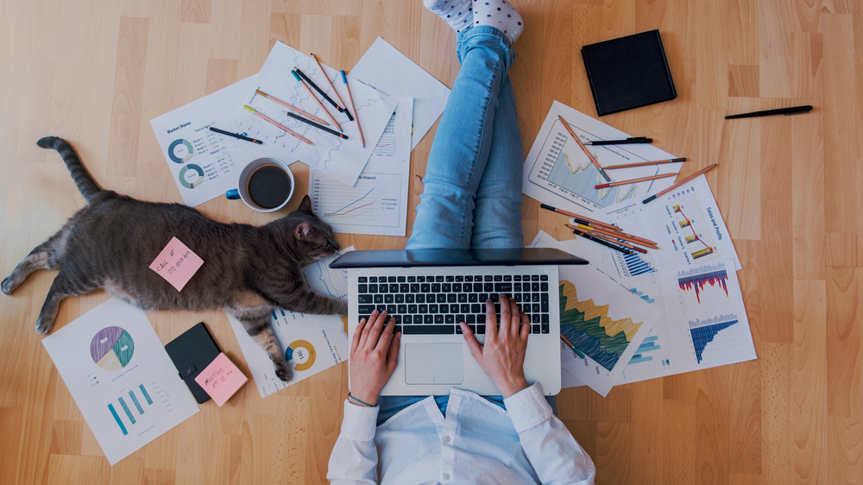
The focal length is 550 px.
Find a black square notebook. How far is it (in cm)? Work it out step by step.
Location: (628, 72)
Edges: (588, 75), (669, 70)
Span in the image = sqrt((669 - 588)^2 + (75 - 70)^2) = 81 px
True span: about 16.6 cm
Depth = focal length * true span / span in the image = 550 * 16.6 / 81 = 112.7 cm
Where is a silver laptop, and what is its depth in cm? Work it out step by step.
Location: (452, 303)
Edges: (349, 303), (559, 318)
Span in the image = sqrt((559 - 349)^2 + (318 - 303)^2) = 211 px
True span: about 35.3 cm
Depth = focal length * true span / span in the image = 550 * 35.3 / 211 = 92.0 cm
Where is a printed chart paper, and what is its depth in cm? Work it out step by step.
Location: (120, 378)
Edges: (84, 314), (156, 437)
Span in the image = sqrt((156 - 84)^2 + (437 - 314)^2) = 143 px
True span: about 28.5 cm
Depth = focal length * true span / span in the image = 550 * 28.5 / 143 = 109.6 cm
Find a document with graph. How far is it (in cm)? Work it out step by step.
Location: (577, 170)
Edges: (527, 156), (672, 179)
Span in the image = sqrt((672 - 527)^2 + (179 - 156)^2) = 147 px
True span: about 30.0 cm
Depth = focal length * true span / span in the image = 550 * 30.0 / 147 = 112.2 cm
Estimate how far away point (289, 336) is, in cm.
109.8
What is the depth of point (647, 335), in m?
1.082
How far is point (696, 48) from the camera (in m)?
1.125
